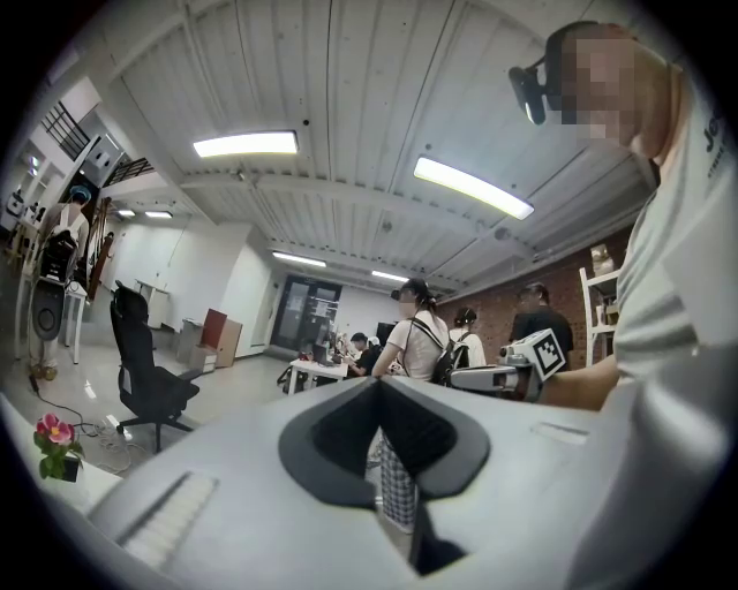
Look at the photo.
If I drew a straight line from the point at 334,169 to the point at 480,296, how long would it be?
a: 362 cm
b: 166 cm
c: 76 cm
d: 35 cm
a: 362 cm
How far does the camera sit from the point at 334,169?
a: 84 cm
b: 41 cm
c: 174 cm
c: 174 cm
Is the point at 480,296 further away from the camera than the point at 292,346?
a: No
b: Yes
a: No
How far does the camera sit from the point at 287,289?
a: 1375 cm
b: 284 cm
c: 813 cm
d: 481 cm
d: 481 cm
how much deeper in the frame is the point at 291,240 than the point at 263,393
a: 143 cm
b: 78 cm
a: 143 cm
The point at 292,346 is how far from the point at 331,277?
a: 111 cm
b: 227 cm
b: 227 cm
